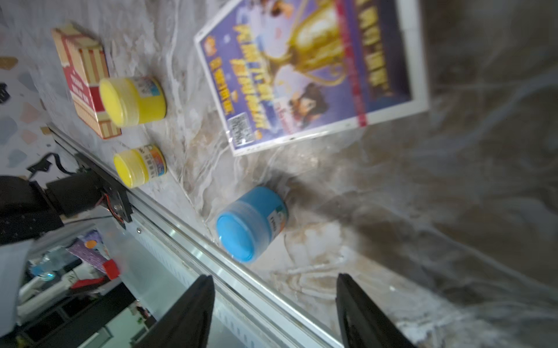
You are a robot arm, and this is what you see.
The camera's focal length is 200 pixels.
With a tolerance of 1 centimetre, is the gripper pointed at the light blue paint can?
Answer: No.
From this vantage point, how far off is the light blue paint can in centimeters?
Answer: Roughly 10.8 centimetres.
